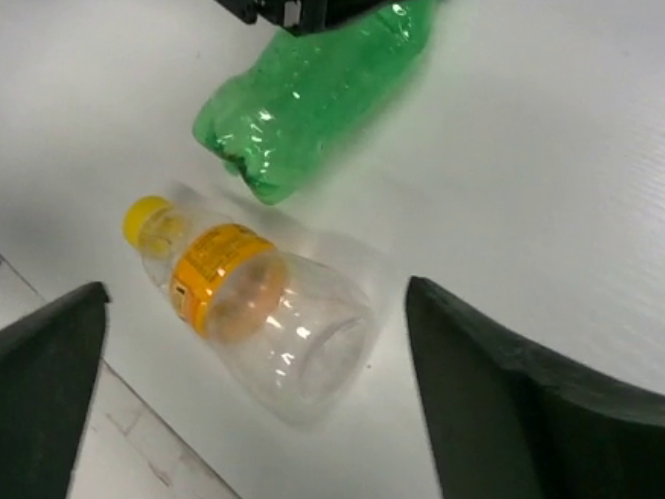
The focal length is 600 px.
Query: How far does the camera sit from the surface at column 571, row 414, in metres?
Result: Approximately 0.071 meters
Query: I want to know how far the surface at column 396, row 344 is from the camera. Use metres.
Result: Approximately 0.289 meters
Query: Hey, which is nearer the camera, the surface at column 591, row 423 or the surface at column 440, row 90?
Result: The surface at column 591, row 423
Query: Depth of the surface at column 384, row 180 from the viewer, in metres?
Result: Approximately 0.304 meters
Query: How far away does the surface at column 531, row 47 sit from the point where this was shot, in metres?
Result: Approximately 0.285 meters
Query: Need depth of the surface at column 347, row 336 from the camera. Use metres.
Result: Approximately 0.291 meters
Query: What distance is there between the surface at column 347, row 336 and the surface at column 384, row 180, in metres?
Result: Approximately 0.080 meters
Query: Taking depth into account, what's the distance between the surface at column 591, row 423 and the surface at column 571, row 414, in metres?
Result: Approximately 0.005 meters
